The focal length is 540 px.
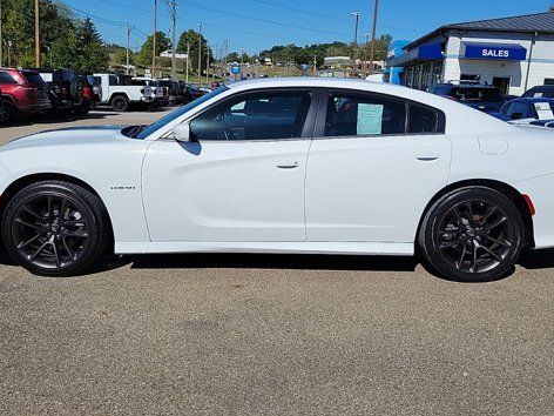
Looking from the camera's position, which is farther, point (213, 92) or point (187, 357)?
point (213, 92)

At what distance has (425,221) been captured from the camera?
4.19 metres

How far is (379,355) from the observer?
10.4 ft

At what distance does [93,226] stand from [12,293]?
0.72 m

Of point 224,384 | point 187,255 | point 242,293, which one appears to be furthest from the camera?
point 187,255

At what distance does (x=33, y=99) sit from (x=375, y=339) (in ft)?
53.3

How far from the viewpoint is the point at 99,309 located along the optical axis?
3.69m

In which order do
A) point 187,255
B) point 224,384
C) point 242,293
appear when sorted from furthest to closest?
point 187,255 → point 242,293 → point 224,384

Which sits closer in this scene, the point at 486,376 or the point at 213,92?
the point at 486,376

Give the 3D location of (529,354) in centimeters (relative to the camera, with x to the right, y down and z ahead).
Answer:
(148, 85, 321)

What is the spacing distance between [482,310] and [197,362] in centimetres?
201

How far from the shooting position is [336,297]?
395 cm

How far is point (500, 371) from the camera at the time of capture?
3.01 metres

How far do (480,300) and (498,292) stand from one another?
0.25 m

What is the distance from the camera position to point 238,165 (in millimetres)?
3999

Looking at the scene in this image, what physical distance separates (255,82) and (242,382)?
7.74ft

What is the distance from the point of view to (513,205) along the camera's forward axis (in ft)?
13.7

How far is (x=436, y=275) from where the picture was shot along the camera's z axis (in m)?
4.43

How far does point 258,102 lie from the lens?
4.21 m

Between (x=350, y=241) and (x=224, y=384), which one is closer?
(x=224, y=384)

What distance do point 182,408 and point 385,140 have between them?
95.9 inches

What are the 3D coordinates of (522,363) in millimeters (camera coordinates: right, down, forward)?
(1393, 879, 3105)

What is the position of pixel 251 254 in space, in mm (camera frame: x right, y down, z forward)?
(-223, 408, 4829)
